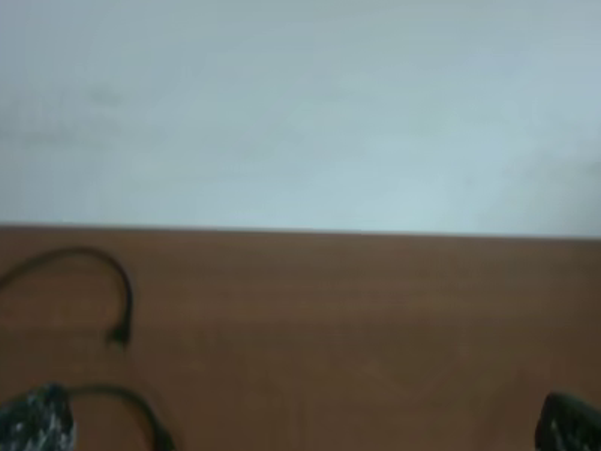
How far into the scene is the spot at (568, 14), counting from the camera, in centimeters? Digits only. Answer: 52.3
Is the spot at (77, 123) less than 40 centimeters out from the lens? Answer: no
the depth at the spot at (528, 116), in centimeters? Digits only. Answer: 60.2
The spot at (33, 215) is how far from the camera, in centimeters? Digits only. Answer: 56.4
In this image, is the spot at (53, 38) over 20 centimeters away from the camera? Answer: yes
